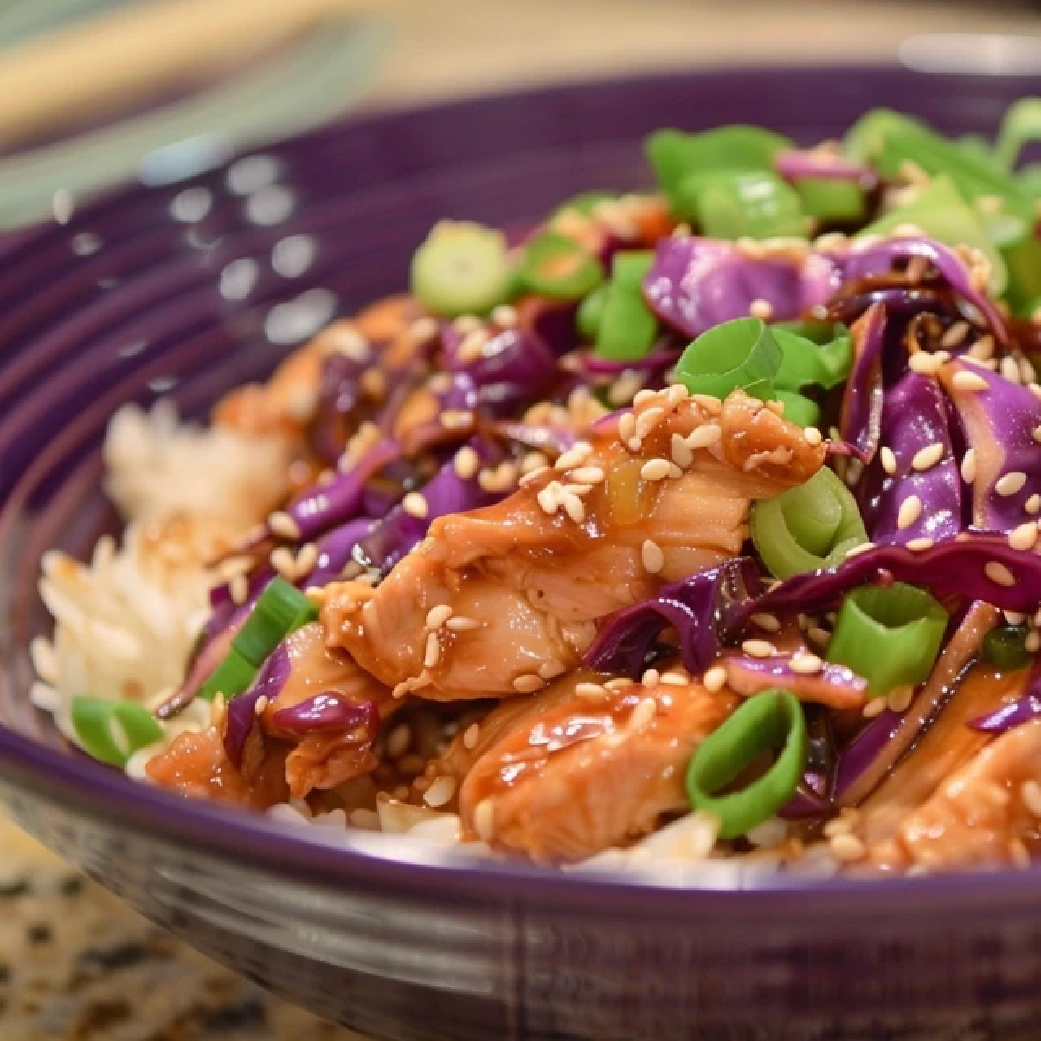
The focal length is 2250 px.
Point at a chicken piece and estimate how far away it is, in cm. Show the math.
Position in the image: (570, 548)
Opposite edges: (365, 666), (794, 426)
Span in pixels = sqrt((794 - 365)**2 + (666 - 426)**2) = 492 px
Actual span ~ 5.3 cm
Depth = focal length * actual span / span in pixels = 2250 * 5.3 / 492 = 24.2 cm
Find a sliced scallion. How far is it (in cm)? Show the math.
Position in the image: (742, 755)
Opposite edges: (716, 815), (792, 696)
Span in pixels = sqrt((792 - 716)**2 + (815 - 696)**2) = 141 px
Actual span ~ 1.5 cm
Depth = focal length * actual span / span in pixels = 2250 * 1.5 / 141 = 23.9 cm
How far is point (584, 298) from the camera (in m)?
0.303
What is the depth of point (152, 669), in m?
0.294
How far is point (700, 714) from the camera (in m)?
0.236
